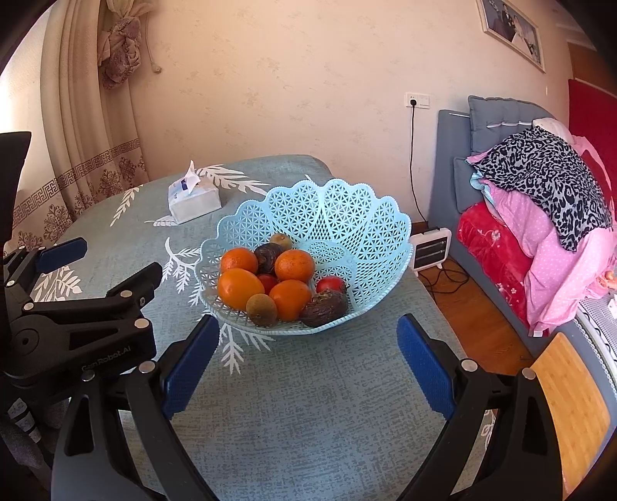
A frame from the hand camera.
closer to viewer the dark fruit @ (326, 306) vs the light blue lattice basket = dark fruit
farther object (the small heater | the red tomato @ (331, 282)) = small heater
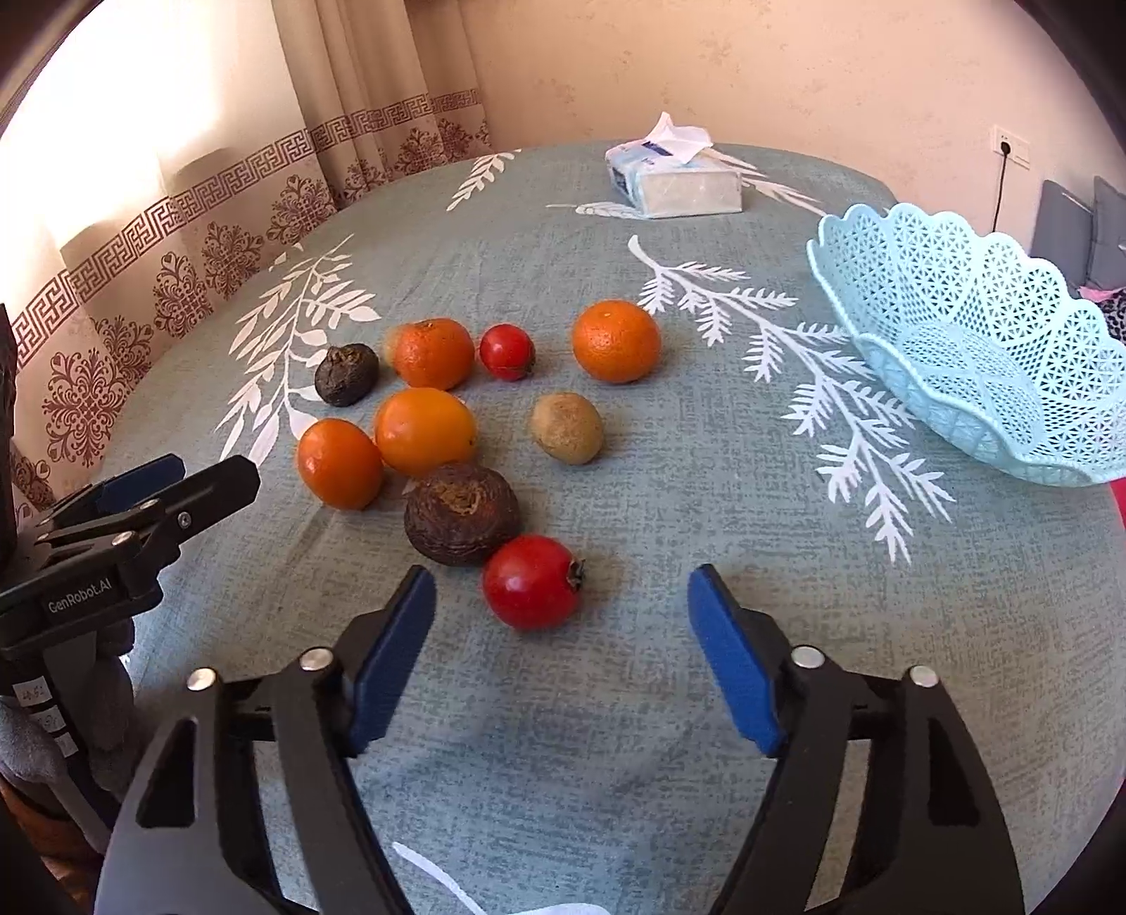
closer to viewer the tan fruit @ (564, 421) vs the tomato @ (533, 579) = tomato
